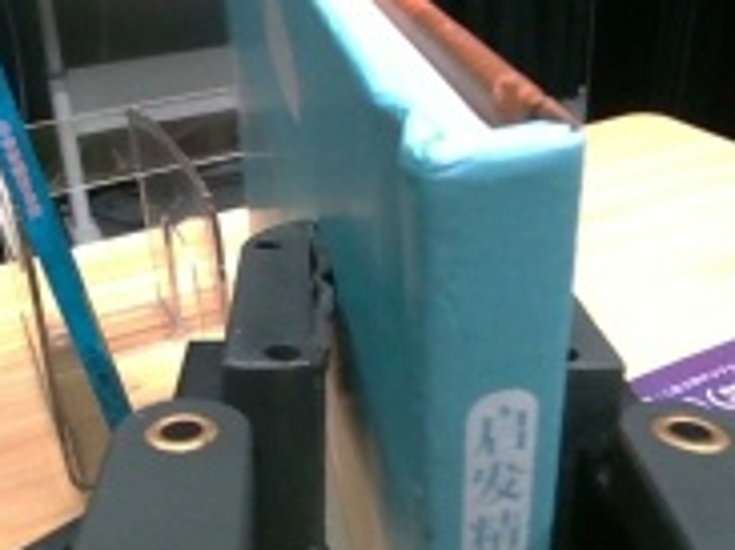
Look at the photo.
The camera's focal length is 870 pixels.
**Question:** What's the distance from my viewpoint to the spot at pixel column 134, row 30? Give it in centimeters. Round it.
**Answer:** 196

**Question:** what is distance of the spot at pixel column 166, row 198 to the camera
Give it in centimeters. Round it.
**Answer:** 44

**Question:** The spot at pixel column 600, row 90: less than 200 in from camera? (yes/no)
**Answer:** Yes.

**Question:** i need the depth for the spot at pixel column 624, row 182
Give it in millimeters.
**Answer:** 668

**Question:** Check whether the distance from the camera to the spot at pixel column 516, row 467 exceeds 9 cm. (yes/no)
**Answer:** No.

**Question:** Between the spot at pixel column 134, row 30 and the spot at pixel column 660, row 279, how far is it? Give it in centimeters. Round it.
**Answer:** 169

